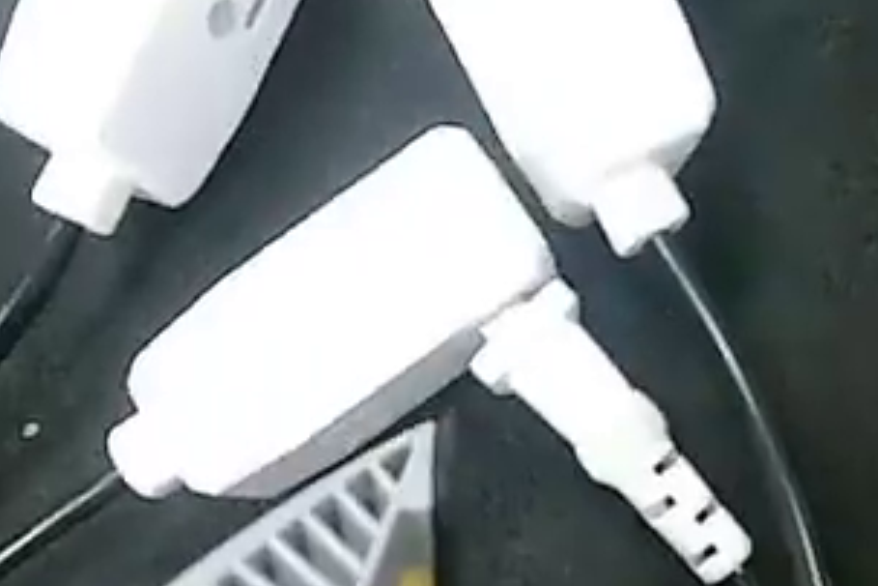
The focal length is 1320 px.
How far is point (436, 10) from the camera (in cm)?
17.3
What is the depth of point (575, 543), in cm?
16.4
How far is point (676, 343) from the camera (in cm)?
16.9
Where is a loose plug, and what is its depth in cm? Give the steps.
Pixel: (615, 427)
Opposite edges: (510, 316), (713, 585)
Size in the image = √((713 − 510)² + (585 − 316)²) = 337 px
True size ≈ 3.9 cm
Distance = focal length × true size / size in the image = 1320 × 3.9 / 337 = 15.3 cm
